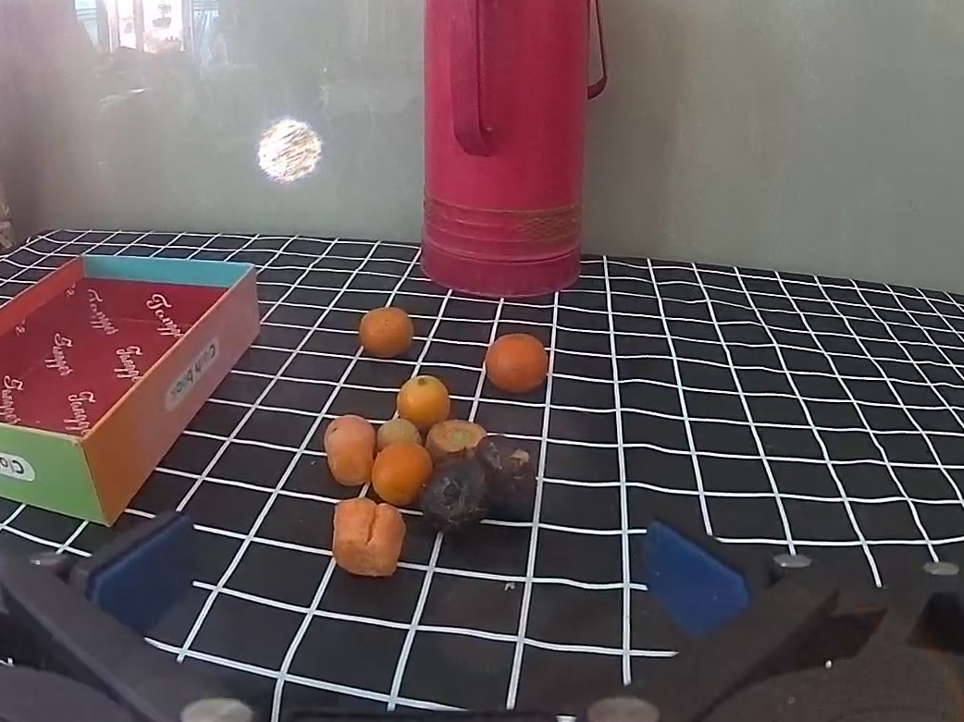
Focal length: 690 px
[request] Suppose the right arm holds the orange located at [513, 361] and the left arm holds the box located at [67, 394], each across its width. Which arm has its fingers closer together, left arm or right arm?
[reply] right arm
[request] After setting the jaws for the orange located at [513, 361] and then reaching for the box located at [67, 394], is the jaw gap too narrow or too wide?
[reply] too narrow
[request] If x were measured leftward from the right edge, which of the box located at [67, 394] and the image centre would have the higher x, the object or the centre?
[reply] the object
